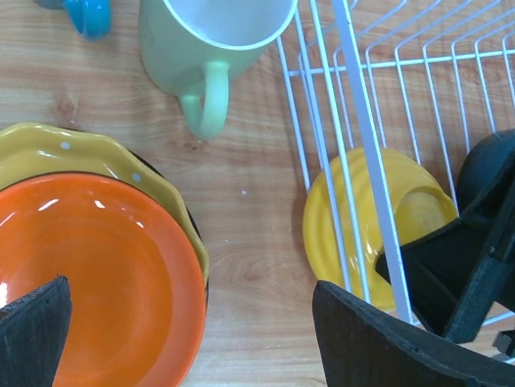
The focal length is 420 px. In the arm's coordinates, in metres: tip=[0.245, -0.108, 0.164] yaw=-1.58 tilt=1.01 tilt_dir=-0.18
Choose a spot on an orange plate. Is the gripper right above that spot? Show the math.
Orange plate: pixel (70, 224)
Spot straight below the gripper: (142, 285)
Offset right in the picture ≈ -0.043 m
Offset up in the picture ≈ 0.035 m
Picture right, in the arm's axes = (cos(yaw), sin(yaw)) = (cos(-1.58), sin(-1.58)) = (-0.009, -1.000)
Picture up, in the arm's axes = (-sin(yaw), cos(yaw)) = (1.000, -0.009)
Move = offset right · picture right + offset up · picture up = -0.043 · (-0.009, -1.000) + 0.035 · (1.000, -0.009) = (0.035, 0.043) m
Target = tip + move = (0.245, -0.108) + (0.035, 0.043) = (0.280, -0.065) m
Length of the move = √(0.035² + 0.043²) = 0.055 m
Lined up (within 0.02 m)? 0.055 ≥ 0.02, so no
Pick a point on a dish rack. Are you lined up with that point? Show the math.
Dish rack: pixel (417, 75)
Spot straight below the gripper: (142, 285)
Offset right in the picture ≈ 0.248 m
Offset up in the picture ≈ 0.189 m
Picture right, in the arm's axes = (cos(yaw), sin(yaw)) = (cos(-1.58), sin(-1.58)) = (-0.009, -1.000)
Picture up, in the arm's axes = (-sin(yaw), cos(yaw)) = (1.000, -0.009)
Move = offset right · picture right + offset up · picture up = 0.248 · (-0.009, -1.000) + 0.189 · (1.000, -0.009) = (0.187, -0.250) m
Target = tip + move = (0.245, -0.108) + (0.187, -0.250) = (0.432, -0.358) m
Length of the move = √(0.187² + (-0.250)²) = 0.312 m
Lined up (within 0.02 m)? 0.312 ≥ 0.02, so no
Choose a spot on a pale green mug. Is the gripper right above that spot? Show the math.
Pale green mug: pixel (201, 63)
Spot straight below the gripper: (142, 285)
Offset right in the picture ≈ 0.022 m
Offset up in the picture ≈ 0.123 m
Picture right, in the arm's axes = (cos(yaw), sin(yaw)) = (cos(-1.58), sin(-1.58)) = (-0.009, -1.000)
Picture up, in the arm's axes = (-sin(yaw), cos(yaw)) = (1.000, -0.009)
Move = offset right · picture right + offset up · picture up = 0.022 · (-0.009, -1.000) + 0.123 · (1.000, -0.009) = (0.123, -0.023) m
Target = tip + move = (0.245, -0.108) + (0.123, -0.023) = (0.368, -0.131) m
Length of the move = √(0.123² + (-0.023)²) = 0.125 m
Lined up (within 0.02 m)? 0.125 ≥ 0.02, so no
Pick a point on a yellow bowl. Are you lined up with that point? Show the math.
Yellow bowl: pixel (422, 205)
Spot straight below the gripper: (142, 285)
Offset right in the picture ≈ 0.179 m
Offset up in the picture ≈ 0.055 m
Picture right, in the arm's axes = (cos(yaw), sin(yaw)) = (cos(-1.58), sin(-1.58)) = (-0.009, -1.000)
Picture up, in the arm's axes = (-sin(yaw), cos(yaw)) = (1.000, -0.009)
Move = offset right · picture right + offset up · picture up = 0.179 · (-0.009, -1.000) + 0.055 · (1.000, -0.009) = (0.053, -0.179) m
Target = tip + move = (0.245, -0.108) + (0.053, -0.179) = (0.298, -0.287) m
Length of the move = √(0.053² + (-0.179)²) = 0.187 m
Lined up (within 0.02 m)? 0.187 ≥ 0.02, so no
